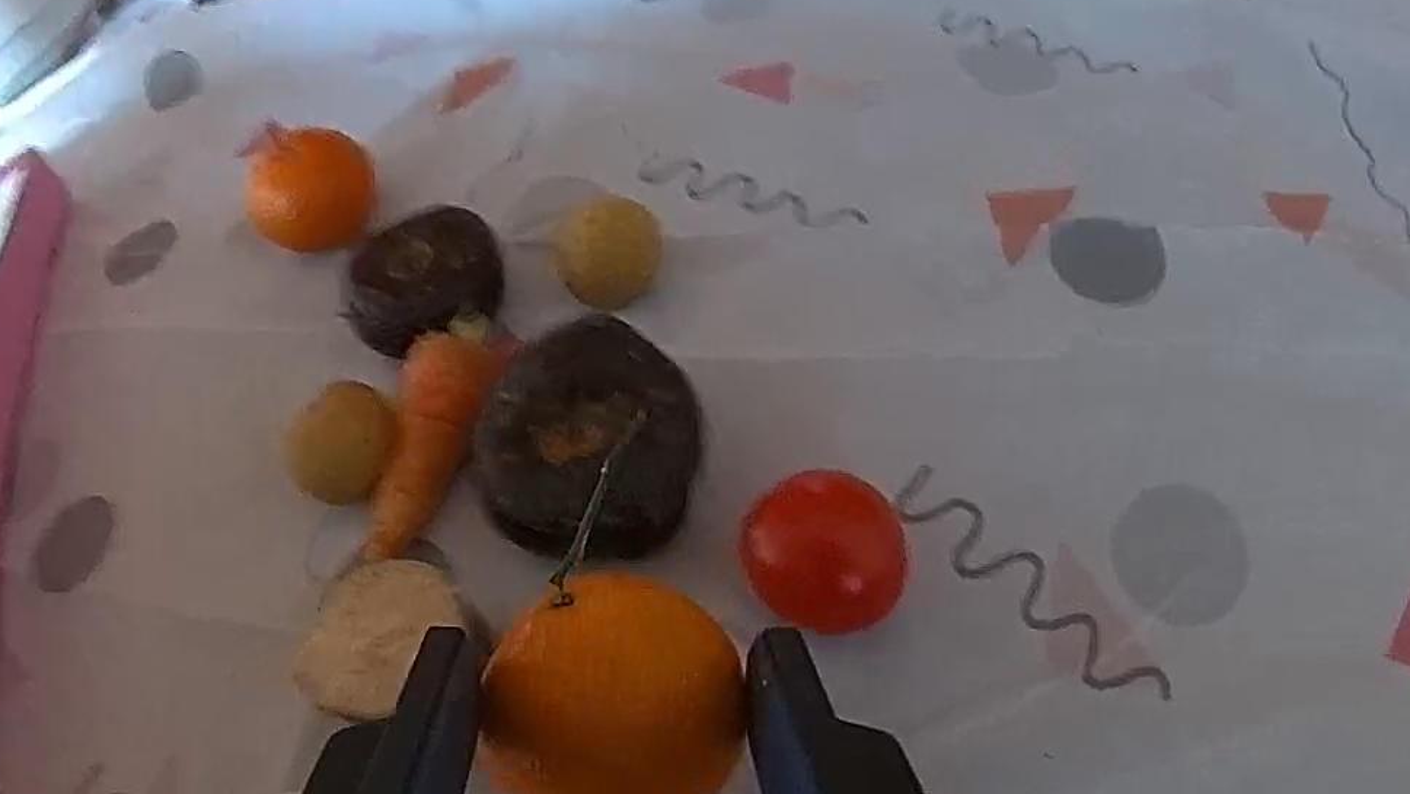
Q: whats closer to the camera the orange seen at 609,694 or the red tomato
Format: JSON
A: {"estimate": "orange"}
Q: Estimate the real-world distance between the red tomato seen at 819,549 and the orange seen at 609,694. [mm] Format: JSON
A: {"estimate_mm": 55}
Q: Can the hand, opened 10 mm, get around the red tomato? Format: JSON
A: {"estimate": false}
